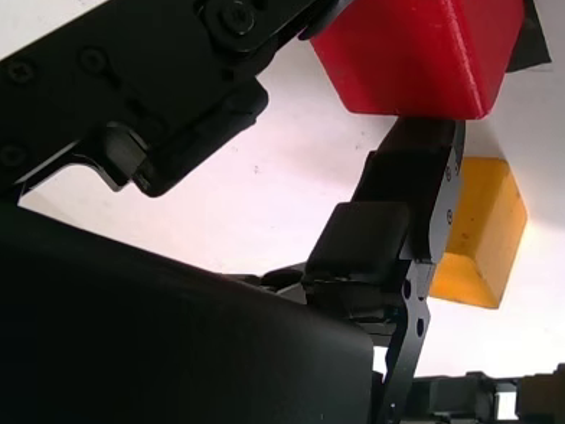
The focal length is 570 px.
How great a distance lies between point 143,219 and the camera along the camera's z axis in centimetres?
50.0

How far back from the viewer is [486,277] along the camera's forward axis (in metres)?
0.231

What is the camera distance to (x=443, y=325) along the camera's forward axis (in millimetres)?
428

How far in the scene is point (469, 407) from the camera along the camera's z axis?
0.284 meters

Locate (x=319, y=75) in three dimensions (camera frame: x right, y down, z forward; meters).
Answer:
(0.015, -0.057, 0.233)

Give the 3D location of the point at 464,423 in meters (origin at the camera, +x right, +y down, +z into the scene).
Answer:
(0.094, 0.109, 0.288)

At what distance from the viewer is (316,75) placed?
0.234 m

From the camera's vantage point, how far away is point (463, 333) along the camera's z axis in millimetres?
424

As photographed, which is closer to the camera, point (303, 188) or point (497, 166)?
point (497, 166)

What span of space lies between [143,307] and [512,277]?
0.297 metres

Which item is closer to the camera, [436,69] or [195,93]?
[195,93]

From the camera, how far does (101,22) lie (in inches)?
3.13

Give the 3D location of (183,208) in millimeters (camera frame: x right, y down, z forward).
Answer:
(-73, -3, 429)

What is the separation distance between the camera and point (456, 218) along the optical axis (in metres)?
0.233

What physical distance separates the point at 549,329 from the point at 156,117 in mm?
342

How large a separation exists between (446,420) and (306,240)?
143mm

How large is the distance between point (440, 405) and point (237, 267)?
0.243m

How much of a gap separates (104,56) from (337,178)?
0.222 m

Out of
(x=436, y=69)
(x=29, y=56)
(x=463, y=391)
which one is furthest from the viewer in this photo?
(x=463, y=391)

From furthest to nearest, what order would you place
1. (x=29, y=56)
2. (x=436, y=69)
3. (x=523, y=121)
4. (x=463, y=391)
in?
(x=463, y=391)
(x=523, y=121)
(x=436, y=69)
(x=29, y=56)

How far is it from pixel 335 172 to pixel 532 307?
0.158 metres

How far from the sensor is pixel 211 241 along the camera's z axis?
464 millimetres

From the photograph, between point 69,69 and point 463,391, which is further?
point 463,391
